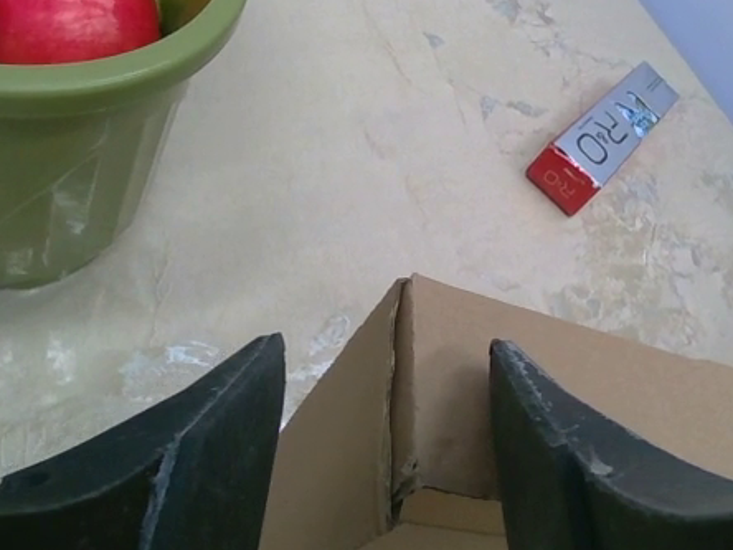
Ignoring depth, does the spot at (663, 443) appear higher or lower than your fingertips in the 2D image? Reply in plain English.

In the 2D image, the spot at (663, 443) appears lower than the fingertips.

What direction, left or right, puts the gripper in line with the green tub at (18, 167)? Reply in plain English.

Left, that's it.

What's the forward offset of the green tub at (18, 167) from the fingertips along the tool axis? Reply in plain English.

Approx. 2.7 inches.

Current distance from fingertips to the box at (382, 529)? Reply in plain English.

About 1.5 inches straight-line.

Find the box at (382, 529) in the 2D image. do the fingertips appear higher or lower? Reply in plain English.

In the 2D image, the fingertips appear higher than the box at (382, 529).

